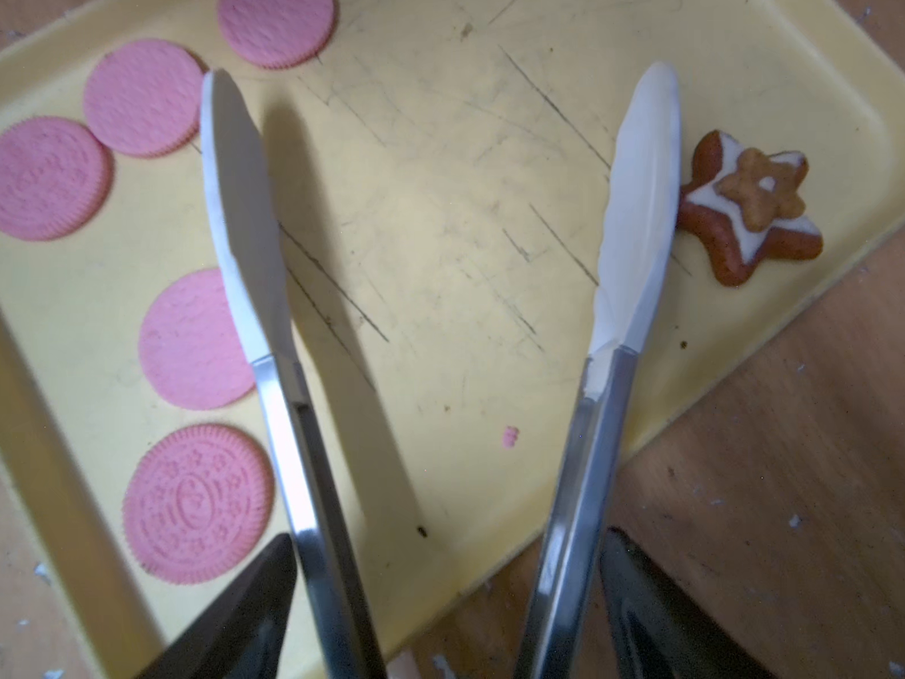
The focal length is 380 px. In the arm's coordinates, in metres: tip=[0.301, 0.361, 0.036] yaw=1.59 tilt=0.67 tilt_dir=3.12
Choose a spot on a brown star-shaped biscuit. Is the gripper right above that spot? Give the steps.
Brown star-shaped biscuit: at (750, 206)
Going straight down, the gripper lands at: (439, 525)
Error right in the image ≈ 0.097 m
Error up in the image ≈ 0.091 m
Image right, in the arm's axes = (cos(yaw), sin(yaw)) = (cos(1.59), sin(1.59)) = (-0.019, 1.000)
Image up, in the arm's axes = (-sin(yaw), cos(yaw)) = (-1.000, -0.019)
Move = error right × image right + error up × image up = 0.097 × (-0.019, 1.000) + 0.091 × (-1.000, -0.019) = (-0.093, 0.095) m
Target = tip + move = (0.301, 0.361) + (-0.093, 0.095) = (0.208, 0.456) m
Length of the move = √((-0.093)² + 0.095²) = 0.133 m
Lined up (within 0.02 m)? 0.133 ≥ 0.02, so no
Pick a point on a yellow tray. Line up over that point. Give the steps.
Yellow tray: at (477, 171)
Going straight down, the gripper lands at: (439, 525)
Error right in the image ≈ 0.013 m
Error up in the image ≈ 0.111 m
Image right, in the arm's axes = (cos(yaw), sin(yaw)) = (cos(1.59), sin(1.59)) = (-0.019, 1.000)
Image up, in the arm's axes = (-sin(yaw), cos(yaw)) = (-1.000, -0.019)
Move = error right × image right + error up × image up = 0.013 × (-0.019, 1.000) + 0.111 × (-1.000, -0.019) = (-0.111, 0.011) m
Target = tip + move = (0.301, 0.361) + (-0.111, 0.011) = (0.190, 0.372) m
Length of the move = √((-0.111)² + 0.011²) = 0.112 m
Lined up before the move (within 0.02 m)? 0.112 ≥ 0.02, so no
